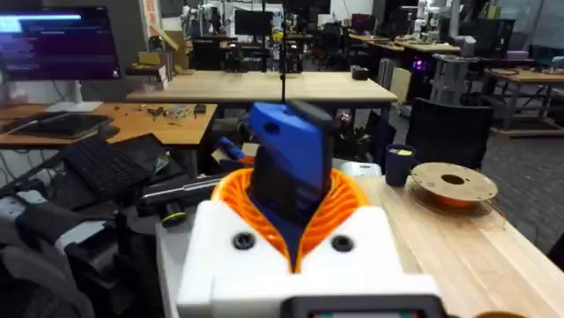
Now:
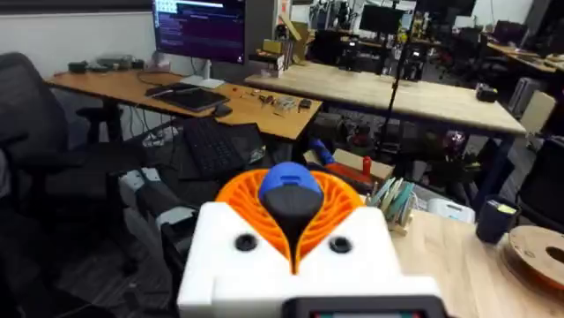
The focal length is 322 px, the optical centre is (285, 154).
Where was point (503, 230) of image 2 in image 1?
[406, 174]
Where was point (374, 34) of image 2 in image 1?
[251, 38]
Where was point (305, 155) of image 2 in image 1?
[213, 154]
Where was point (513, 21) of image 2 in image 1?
[363, 13]
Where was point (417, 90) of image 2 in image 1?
[302, 80]
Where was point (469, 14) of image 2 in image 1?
[328, 12]
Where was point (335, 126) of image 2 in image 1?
[234, 129]
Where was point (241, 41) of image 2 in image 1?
[112, 53]
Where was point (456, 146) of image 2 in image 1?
[347, 124]
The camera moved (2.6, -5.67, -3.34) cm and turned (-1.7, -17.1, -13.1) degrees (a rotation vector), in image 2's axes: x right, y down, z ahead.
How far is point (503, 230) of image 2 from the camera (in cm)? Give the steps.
Match in image 1: (406, 174)
Lens distortion: small
With the camera's turn undone = (406, 174) rotated by (1.7, 17.1, 13.1) degrees = (524, 211)
Disparity in x = 524 − 503 = 21 px
Pixels from centre = 524 − 285 = 239 px
Depth = (focal length × move right − pixels from centre × move ahead) / disparity = (322 × 2.6 − 239 × (-3.34)) / 21 = (837.2 − (-798.26)) / 21 = 1635.46 / 21 = 77.9 cm
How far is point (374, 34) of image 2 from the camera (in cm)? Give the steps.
Match in image 1: (251, 38)
Lens distortion: small
With the camera's turn undone = (251, 38) rotated by (1.7, 17.1, 13.1) degrees = (377, 30)
Disparity in y = 30 − 34 = -4 px, too small to triangulate
Estimated depth ≈ 499.1 cm
